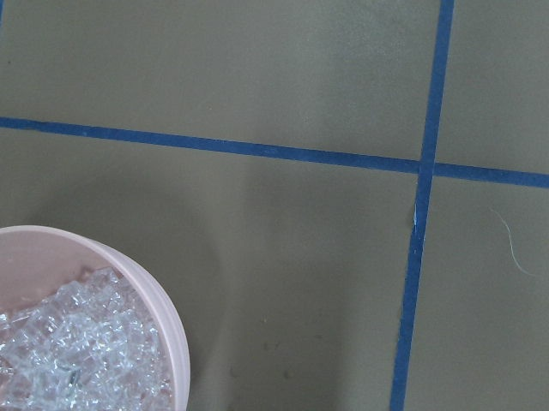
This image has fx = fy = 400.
The range from the camera to pixel (459, 70) is 305 mm.
Comparing pixel (166, 240) with pixel (111, 390), the object at greater depth is pixel (166, 240).
Pixel (347, 246) lies at roughly 308 mm from the camera.
Measured from the camera, pixel (205, 397) is 316 mm away.
distance from pixel (205, 397) to pixel (166, 240) is roughly 130 mm
distance from pixel (111, 390) to pixel (347, 246) is roughly 198 mm
Pixel (210, 209) has a depth from the camera of 328 mm.
